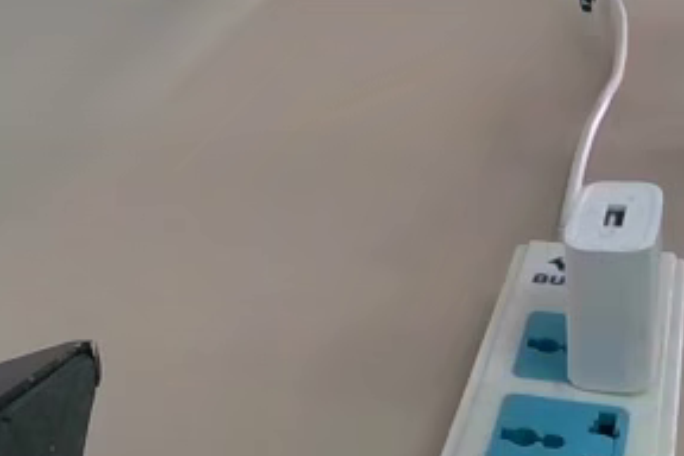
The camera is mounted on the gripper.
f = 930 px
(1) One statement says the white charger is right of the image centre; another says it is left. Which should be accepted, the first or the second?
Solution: the first
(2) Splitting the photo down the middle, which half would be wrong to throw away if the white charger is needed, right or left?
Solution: right
